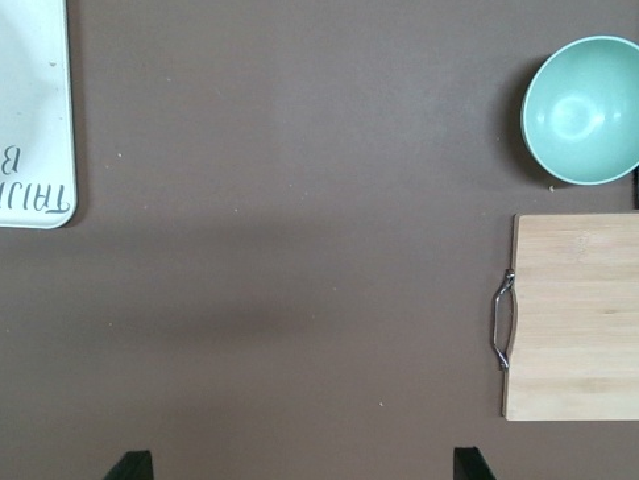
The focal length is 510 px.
Checking: how far is the point at (98, 15) from my camera right now, in inches?
21.0 in.
Camera-to-point at (108, 413) range, in inches?
23.6 in.
What is the depth value of the tray at (7, 85), in inches?
21.5 in.
Distance from the point at (190, 92) to the tray at (7, 85), in inches?
7.5 in.
How distant is the point at (264, 116) from the point at (390, 29), in inches?
6.1 in.
How far is the point at (390, 29) from where the picture was taken, in inches?
20.5 in.
Let me know the depth of the point at (120, 400). Give it in inches.
23.5 in.
